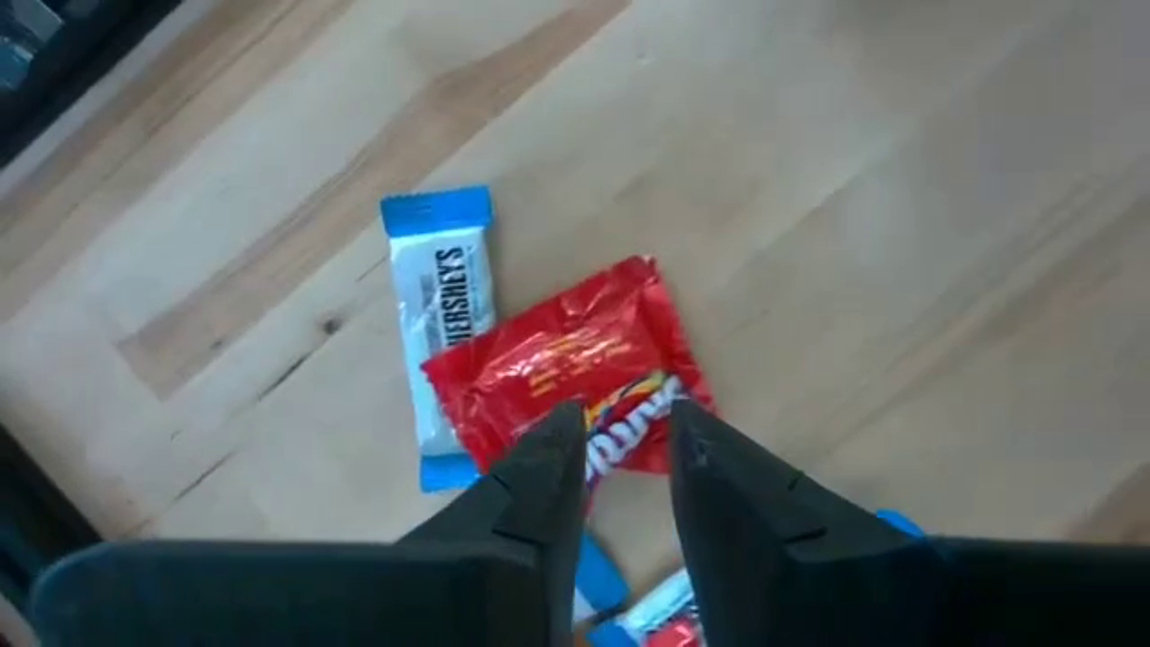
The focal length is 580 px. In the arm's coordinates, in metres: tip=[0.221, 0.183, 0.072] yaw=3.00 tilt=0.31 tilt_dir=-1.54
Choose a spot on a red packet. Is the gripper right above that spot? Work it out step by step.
Red packet: at (572, 381)
Where the gripper would land: (625, 380)
Offset right in the image ≈ -0.016 m
Offset up in the image ≈ 0.000 m
Image right, in the arm's axes = (cos(yaw), sin(yaw)) = (cos(3.00), sin(3.00)) = (-0.990, 0.141)
Image up, in the arm's axes = (-sin(yaw), cos(yaw)) = (-0.141, -0.990)
Move = offset right * image right + offset up * image up = -0.016 * (-0.990, 0.141) + 0.000 * (-0.141, -0.990) = (0.016, -0.002) m
Goal = tip + move = (0.221, 0.183) + (0.016, -0.002) = (0.237, 0.181) m
Distance to move = sqrt(0.016^2 + (-0.002)^2) = 0.016 m
Lined up (within 0.02 m)? 0.016 < 0.02, so yes
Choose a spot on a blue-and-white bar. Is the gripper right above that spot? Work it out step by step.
Blue-and-white bar: at (439, 295)
Where the gripper would land: (625, 380)
Offset right in the image ≈ -0.058 m
Offset up in the image ≈ 0.027 m
Image right, in the arm's axes = (cos(yaw), sin(yaw)) = (cos(3.00), sin(3.00)) = (-0.990, 0.141)
Image up, in the arm's axes = (-sin(yaw), cos(yaw)) = (-0.141, -0.990)
Move = offset right * image right + offset up * image up = -0.058 * (-0.990, 0.141) + 0.027 * (-0.141, -0.990) = (0.054, -0.035) m
Goal = tip + move = (0.221, 0.183) + (0.054, -0.035) = (0.275, 0.148) m
Distance to move = sqrt(0.054^2 + (-0.035)^2) = 0.064 m
Lined up (within 0.02 m)? 0.064 >= 0.02, so no
